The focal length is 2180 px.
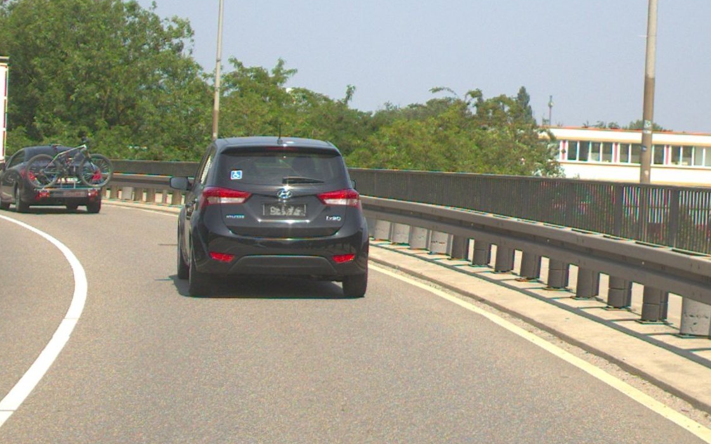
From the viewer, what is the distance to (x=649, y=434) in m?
11.7

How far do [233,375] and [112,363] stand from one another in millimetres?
1125

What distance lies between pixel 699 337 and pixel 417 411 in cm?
439

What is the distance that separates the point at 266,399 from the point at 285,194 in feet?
24.7

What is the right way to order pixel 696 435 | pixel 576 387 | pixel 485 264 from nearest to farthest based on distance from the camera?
pixel 696 435 < pixel 576 387 < pixel 485 264

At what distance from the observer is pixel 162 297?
21.4m

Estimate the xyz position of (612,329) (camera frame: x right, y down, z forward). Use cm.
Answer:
(207, 86, 1743)

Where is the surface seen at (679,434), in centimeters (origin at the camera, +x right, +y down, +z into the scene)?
(172, 112, 1153)

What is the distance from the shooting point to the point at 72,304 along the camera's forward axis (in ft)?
66.6

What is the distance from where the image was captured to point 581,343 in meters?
17.0

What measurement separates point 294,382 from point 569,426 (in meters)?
2.65

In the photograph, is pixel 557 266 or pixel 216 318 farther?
pixel 557 266

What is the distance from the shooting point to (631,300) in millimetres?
18865

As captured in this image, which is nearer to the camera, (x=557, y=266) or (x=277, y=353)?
(x=277, y=353)

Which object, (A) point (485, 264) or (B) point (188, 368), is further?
(A) point (485, 264)

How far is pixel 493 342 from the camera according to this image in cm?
1720

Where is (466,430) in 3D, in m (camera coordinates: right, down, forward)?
(0.59, 1.11, 11.68)

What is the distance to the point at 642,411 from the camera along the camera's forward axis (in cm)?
1264

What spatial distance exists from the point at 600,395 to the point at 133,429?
3.18 m

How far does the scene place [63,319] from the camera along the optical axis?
61.8 ft

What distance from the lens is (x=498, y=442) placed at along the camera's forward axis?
444 inches

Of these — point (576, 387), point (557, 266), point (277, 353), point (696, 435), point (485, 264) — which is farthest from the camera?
point (485, 264)

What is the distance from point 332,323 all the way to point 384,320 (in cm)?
78
